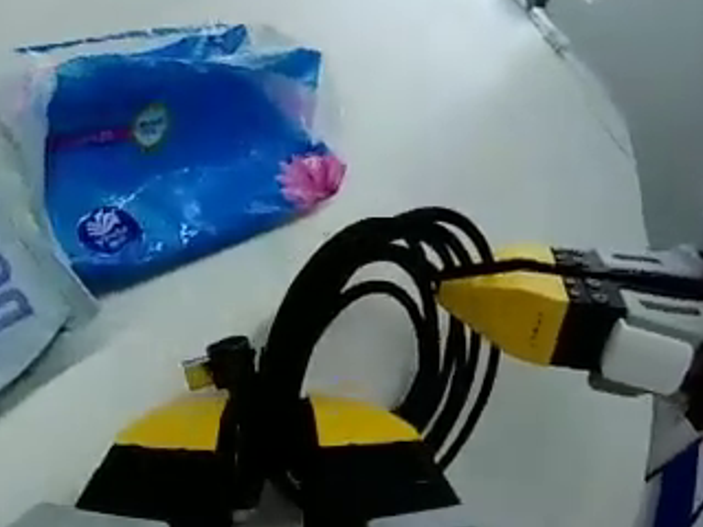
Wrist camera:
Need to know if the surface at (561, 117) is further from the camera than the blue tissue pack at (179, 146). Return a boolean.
True
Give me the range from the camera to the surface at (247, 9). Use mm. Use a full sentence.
From the viewpoint of this photo, the surface at (247, 9) is 242 mm away.
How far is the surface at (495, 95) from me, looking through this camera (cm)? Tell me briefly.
The depth of the surface at (495, 95) is 44.1 cm.
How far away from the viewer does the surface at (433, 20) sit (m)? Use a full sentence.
The estimated depth of the surface at (433, 20) from the camera is 0.441 m.
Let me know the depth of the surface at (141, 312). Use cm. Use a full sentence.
The z-distance from the camera to the surface at (141, 312) is 13.6 cm.
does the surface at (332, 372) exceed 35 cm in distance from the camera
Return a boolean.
False
